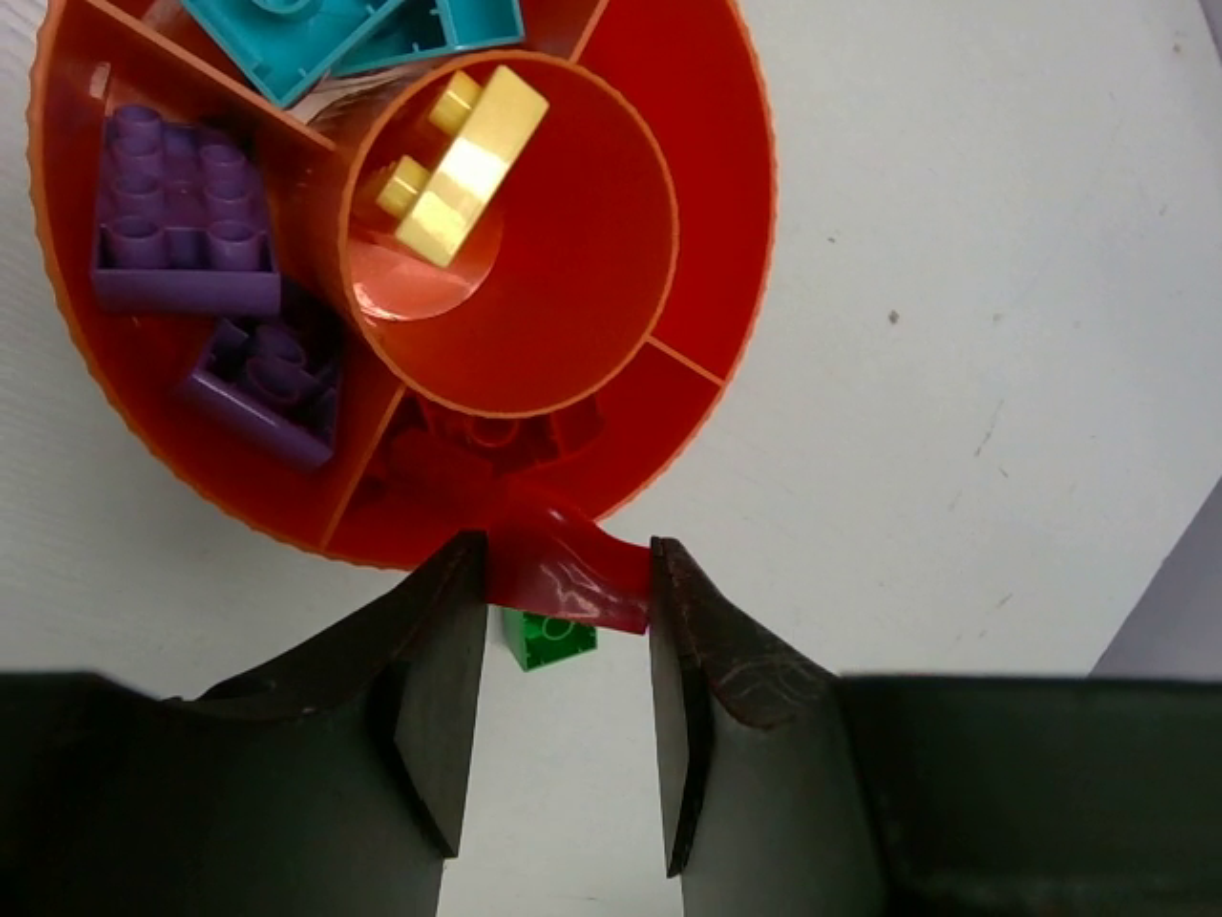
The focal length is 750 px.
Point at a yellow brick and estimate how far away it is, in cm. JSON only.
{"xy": [461, 161], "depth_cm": 11.7}
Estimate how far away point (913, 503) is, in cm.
39.4
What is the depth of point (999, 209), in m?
0.35
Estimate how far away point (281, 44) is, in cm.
13.0
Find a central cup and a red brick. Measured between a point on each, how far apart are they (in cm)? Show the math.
Central cup: pixel (575, 251), depth ≈ 16.9 cm
Red brick: pixel (596, 587), depth ≈ 14.0 cm
Difference across the image ≈ 7.1 cm
Depth difference = 16.9 - 14.0 = 2.9 cm
Distance = √(difference across the image² + depth difference²) = √(7.1² + 2.9²) = 7.7 cm
